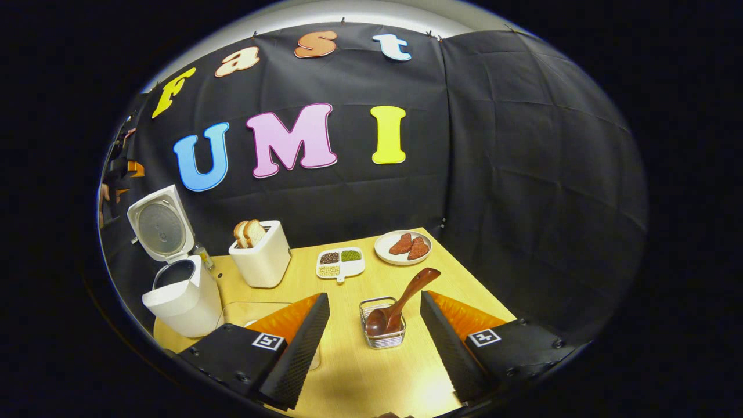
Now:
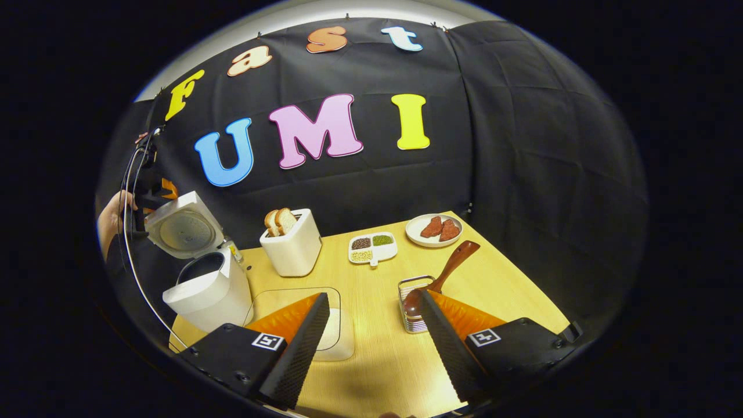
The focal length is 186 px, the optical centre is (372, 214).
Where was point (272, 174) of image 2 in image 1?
[245, 182]
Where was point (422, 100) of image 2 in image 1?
[402, 112]
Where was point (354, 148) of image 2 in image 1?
[328, 161]
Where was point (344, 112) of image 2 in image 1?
[321, 123]
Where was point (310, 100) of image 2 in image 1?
[289, 108]
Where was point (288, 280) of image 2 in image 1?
[257, 291]
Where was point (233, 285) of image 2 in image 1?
[204, 294]
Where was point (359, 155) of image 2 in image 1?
[333, 167]
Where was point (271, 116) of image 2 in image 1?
[249, 122]
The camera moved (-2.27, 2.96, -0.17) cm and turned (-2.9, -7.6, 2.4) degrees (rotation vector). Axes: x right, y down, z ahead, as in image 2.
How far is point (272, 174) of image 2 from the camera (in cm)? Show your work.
Match in image 1: (245, 182)
Lens distortion: too large to triangulate
Depth by eye ≈ 67.0 cm
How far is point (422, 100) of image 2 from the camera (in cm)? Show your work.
Match in image 1: (402, 112)
Lens distortion: too large to triangulate
Depth by eye ≈ 69.0 cm
